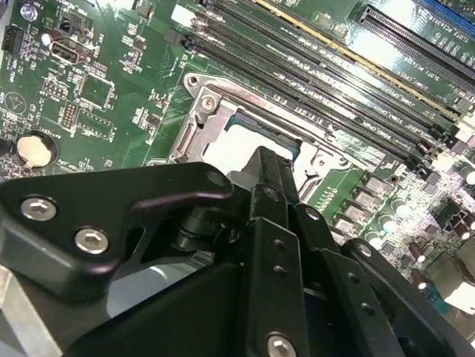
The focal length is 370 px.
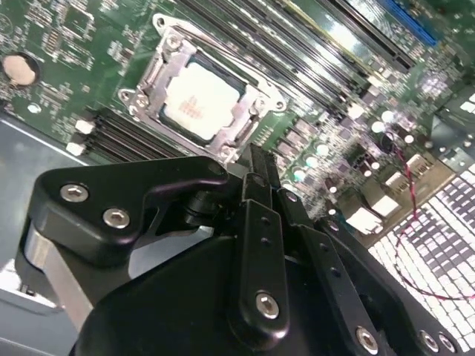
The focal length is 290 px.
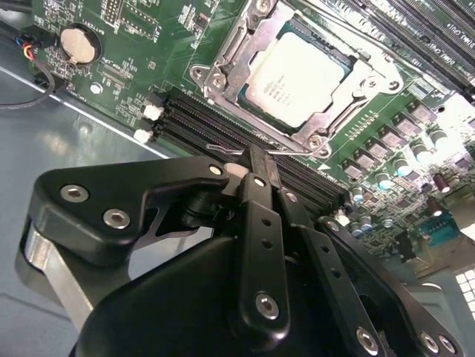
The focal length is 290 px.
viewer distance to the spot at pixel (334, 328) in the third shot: 68 mm.
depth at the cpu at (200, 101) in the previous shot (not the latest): 203 mm.
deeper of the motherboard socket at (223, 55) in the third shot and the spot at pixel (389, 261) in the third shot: The spot at pixel (389, 261) in the third shot.
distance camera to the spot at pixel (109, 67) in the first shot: 200 mm.
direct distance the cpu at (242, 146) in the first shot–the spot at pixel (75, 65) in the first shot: 100 mm.
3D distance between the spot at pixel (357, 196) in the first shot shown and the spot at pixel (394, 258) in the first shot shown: 60 mm.
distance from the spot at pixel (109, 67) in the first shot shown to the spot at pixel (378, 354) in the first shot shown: 187 mm.
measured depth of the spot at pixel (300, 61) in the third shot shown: 153 mm.
